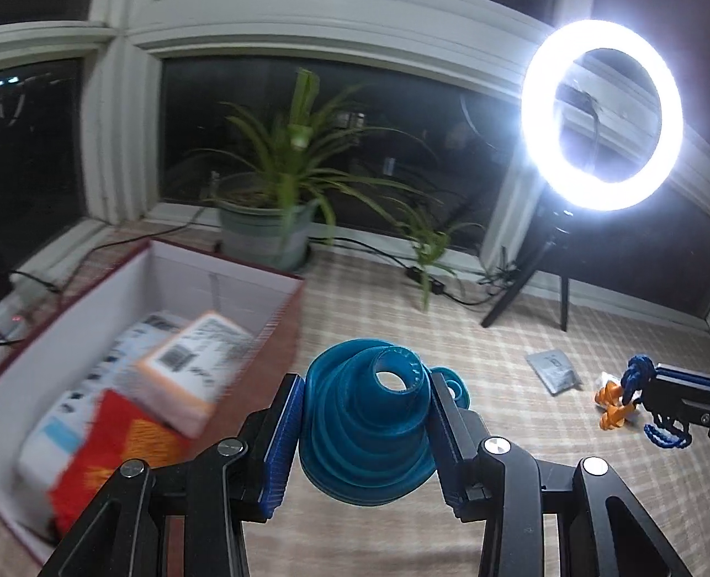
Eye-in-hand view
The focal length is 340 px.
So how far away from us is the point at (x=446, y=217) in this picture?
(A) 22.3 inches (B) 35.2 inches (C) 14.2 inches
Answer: A
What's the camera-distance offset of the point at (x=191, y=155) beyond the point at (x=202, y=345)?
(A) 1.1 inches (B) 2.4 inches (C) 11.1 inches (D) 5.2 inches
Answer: C
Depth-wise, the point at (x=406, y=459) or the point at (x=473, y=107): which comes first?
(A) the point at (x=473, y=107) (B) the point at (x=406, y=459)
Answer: B
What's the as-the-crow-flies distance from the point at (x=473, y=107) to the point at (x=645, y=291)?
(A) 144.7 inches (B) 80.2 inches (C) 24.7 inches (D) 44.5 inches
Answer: C
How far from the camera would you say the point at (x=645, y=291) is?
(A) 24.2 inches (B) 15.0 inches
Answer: A
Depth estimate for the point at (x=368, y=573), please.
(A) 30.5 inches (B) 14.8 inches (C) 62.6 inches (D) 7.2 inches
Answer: D
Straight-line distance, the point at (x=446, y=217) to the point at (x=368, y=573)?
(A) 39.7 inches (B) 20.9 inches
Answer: B
